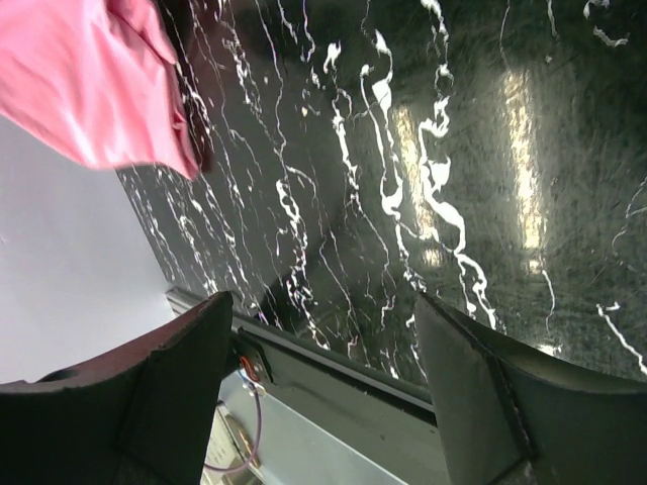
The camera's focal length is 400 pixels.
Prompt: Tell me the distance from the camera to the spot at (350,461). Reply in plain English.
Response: 544 millimetres, roughly.

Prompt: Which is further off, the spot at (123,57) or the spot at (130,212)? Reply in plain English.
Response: The spot at (130,212) is deeper.

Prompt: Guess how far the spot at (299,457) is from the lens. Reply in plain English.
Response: It's about 706 millimetres away.

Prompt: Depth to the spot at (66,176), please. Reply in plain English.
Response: It's about 741 millimetres away.

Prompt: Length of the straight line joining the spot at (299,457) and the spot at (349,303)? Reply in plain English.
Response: Close to 462 millimetres.

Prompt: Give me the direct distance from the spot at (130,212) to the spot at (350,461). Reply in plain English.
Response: 638 millimetres

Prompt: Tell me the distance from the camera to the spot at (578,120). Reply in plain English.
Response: The camera is 181 millimetres from the spot at (578,120).

